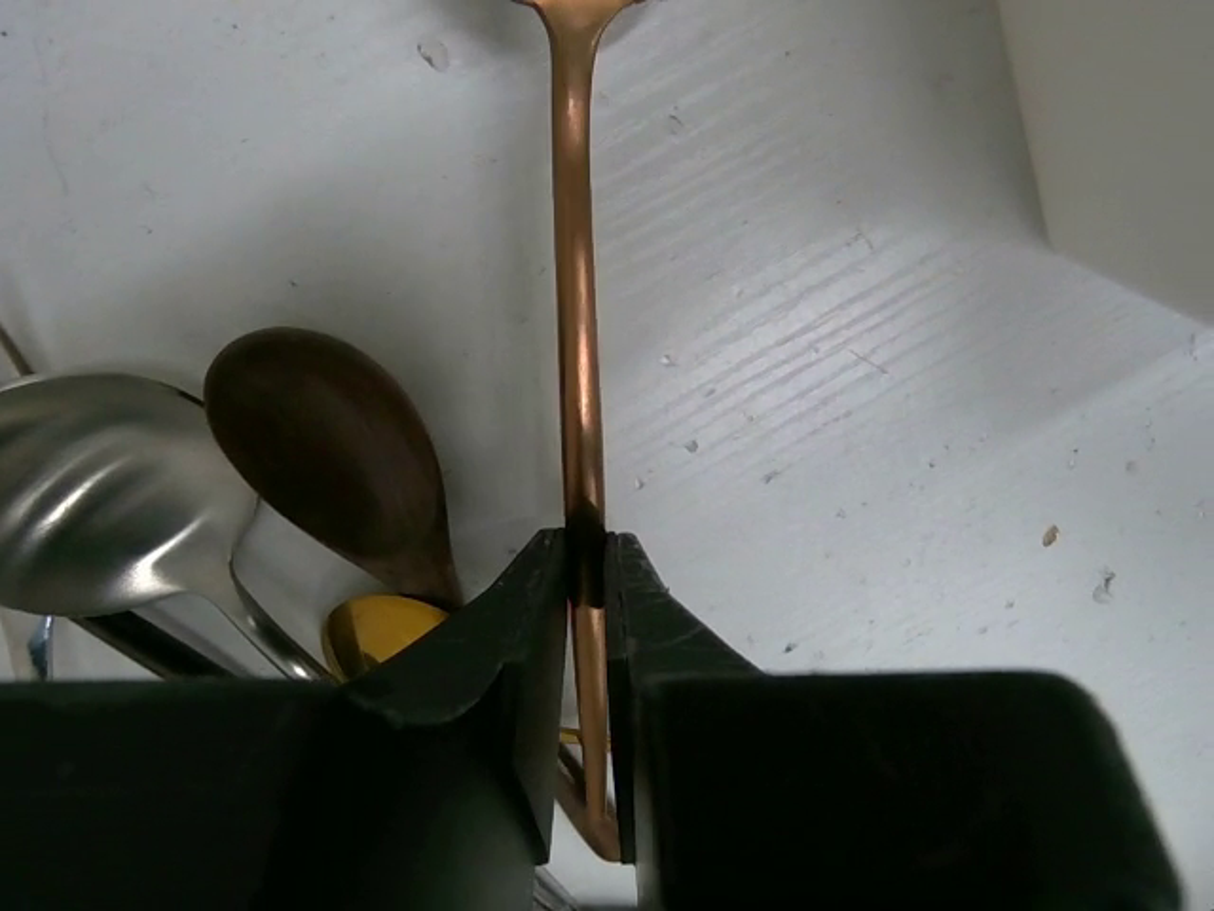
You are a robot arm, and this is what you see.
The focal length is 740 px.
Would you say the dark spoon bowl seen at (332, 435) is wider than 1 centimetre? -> Yep
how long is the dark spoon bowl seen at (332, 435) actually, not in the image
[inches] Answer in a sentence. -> Measured along its longest side, the dark spoon bowl seen at (332, 435) is about 2.0 inches.
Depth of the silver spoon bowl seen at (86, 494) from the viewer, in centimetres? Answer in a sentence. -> The distance from the camera to the silver spoon bowl seen at (86, 494) is 11.7 centimetres.
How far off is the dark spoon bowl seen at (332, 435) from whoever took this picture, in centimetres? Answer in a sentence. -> From the viewpoint of this photo, the dark spoon bowl seen at (332, 435) is 12.3 centimetres away.
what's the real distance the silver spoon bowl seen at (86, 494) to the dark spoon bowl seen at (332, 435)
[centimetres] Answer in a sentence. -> Measured point to point, the silver spoon bowl seen at (86, 494) and the dark spoon bowl seen at (332, 435) are 3.9 centimetres apart.
